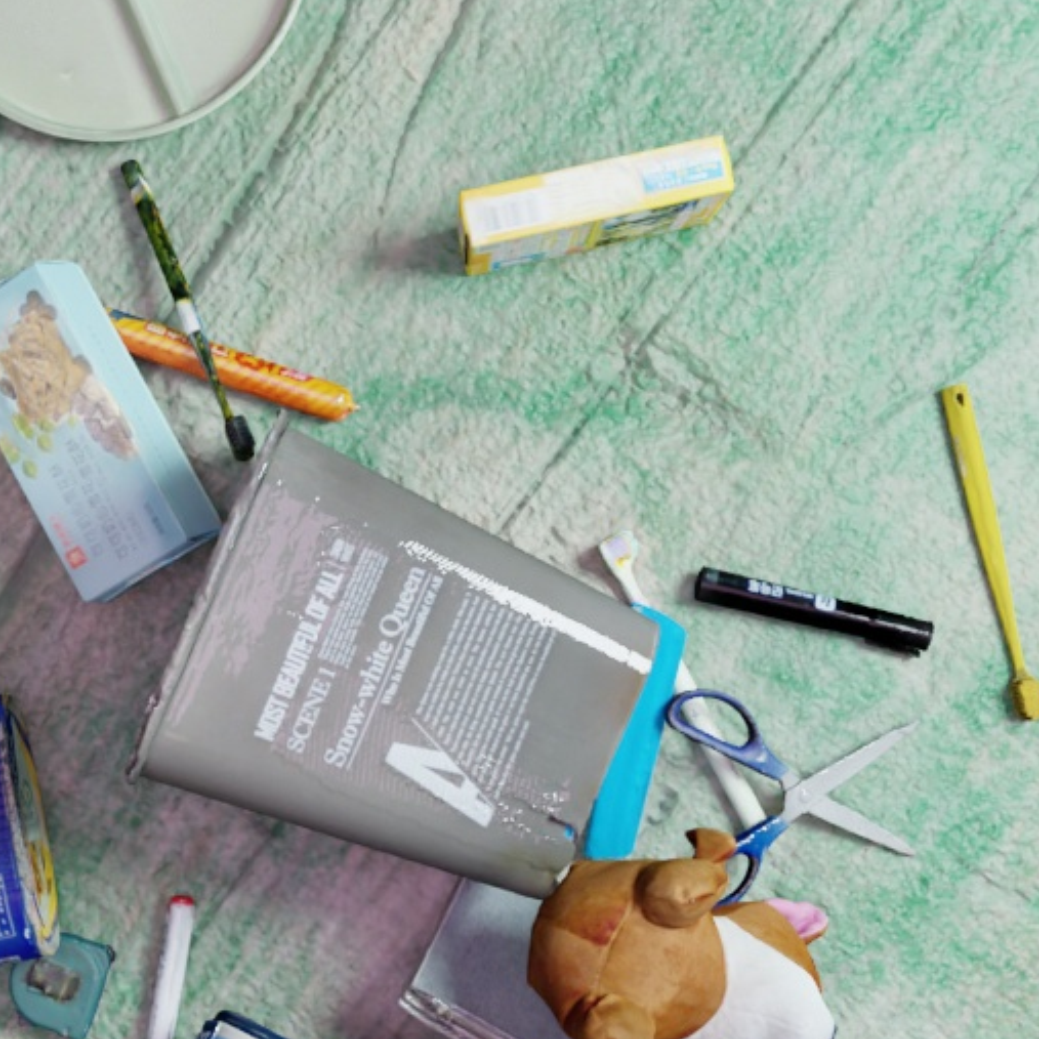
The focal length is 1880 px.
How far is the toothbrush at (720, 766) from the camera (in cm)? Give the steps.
Edges: (609, 535), (754, 823)
Actual size across the view ~ 17.8 cm
Size in the image = sqrt((754 - 609)**2 + (823 - 535)**2) = 322 px
Distance from the camera = focal length * actual size / size in the image = 1880 * 17.8 / 322 = 103.9 cm
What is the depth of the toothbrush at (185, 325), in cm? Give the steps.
Edges: (124, 161), (248, 460)
Actual size across the view ~ 17.7 cm
Size in the image = sqrt((248 - 124)**2 + (460 - 161)**2) = 324 px
Distance from the camera = focal length * actual size / size in the image = 1880 * 17.7 / 324 = 102.7 cm
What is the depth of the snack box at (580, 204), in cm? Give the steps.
Edges: (460, 235), (735, 175)
Actual size across the view ~ 15.0 cm
Size in the image = sqrt((735 - 460)**2 + (235 - 175)**2) = 281 px
Distance from the camera = focal length * actual size / size in the image = 1880 * 15.0 / 281 = 100.4 cm
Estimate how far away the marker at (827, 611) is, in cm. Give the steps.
Edges: (692, 582), (932, 641)
Actual size across the view ~ 13.6 cm
Size in the image = sqrt((932 - 692)**2 + (641 - 582)**2) = 247 px
Distance from the camera = focal length * actual size / size in the image = 1880 * 13.6 / 247 = 103.5 cm
